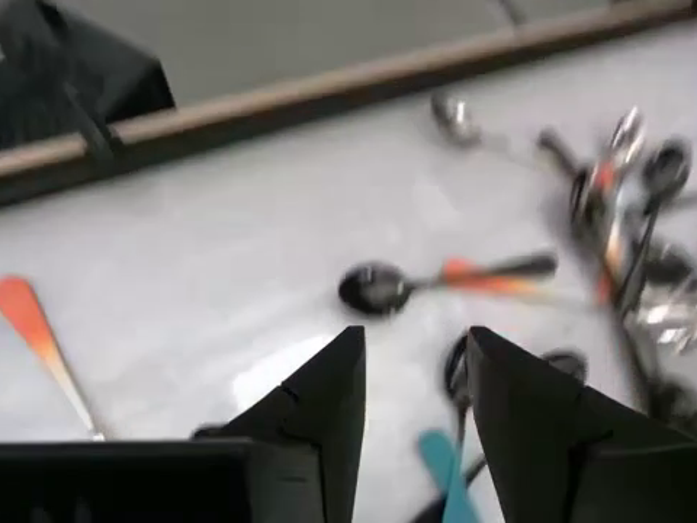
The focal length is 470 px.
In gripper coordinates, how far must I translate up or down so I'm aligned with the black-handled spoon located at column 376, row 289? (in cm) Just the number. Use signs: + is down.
7.1
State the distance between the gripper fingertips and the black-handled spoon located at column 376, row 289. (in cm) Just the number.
21.5
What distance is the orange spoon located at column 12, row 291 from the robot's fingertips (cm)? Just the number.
31.8
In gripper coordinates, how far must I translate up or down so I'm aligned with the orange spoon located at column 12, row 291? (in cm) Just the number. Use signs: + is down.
6.5
